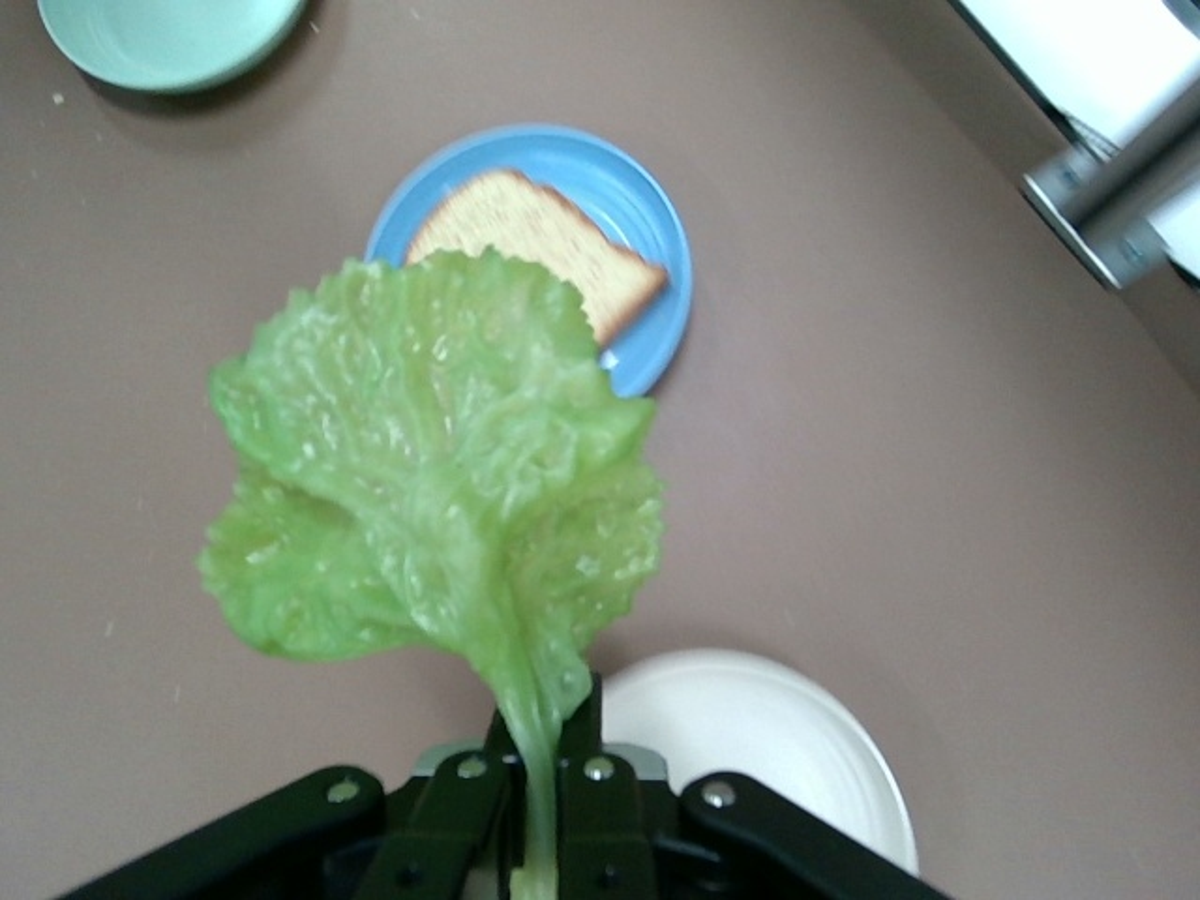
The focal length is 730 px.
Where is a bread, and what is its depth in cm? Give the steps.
Position in the image: (510, 214)
Edge pixels: (438, 206), (651, 298)
Apparent span = √((651 - 438)² + (298 - 206)²) = 232 px
Actual span ≈ 13.9 cm
Distance = focal length × actual span / apparent span = 730 × 13.9 / 232 = 43.7 cm
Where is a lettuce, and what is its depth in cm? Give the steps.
Position in the image: (447, 488)
Edge pixels: (236, 488), (628, 610)
Apparent span = √((628 - 236)² + (610 - 488)²) = 411 px
Actual span ≈ 8.7 cm
Distance = focal length × actual span / apparent span = 730 × 8.7 / 411 = 15.5 cm
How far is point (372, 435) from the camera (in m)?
0.146
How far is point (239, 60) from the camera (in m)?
0.482
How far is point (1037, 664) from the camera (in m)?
0.398
